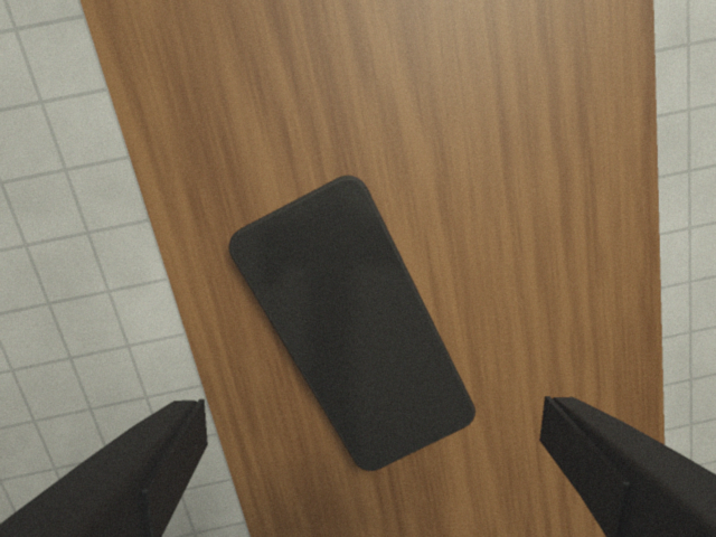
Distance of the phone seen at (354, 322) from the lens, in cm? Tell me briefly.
It's about 20.9 centimeters away.
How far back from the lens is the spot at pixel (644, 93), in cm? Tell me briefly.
It's about 20.1 centimeters away.
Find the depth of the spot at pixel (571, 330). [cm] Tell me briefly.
Somewhere near 22.7 centimeters.
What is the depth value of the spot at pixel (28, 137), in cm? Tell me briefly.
Roughly 18.8 centimeters.
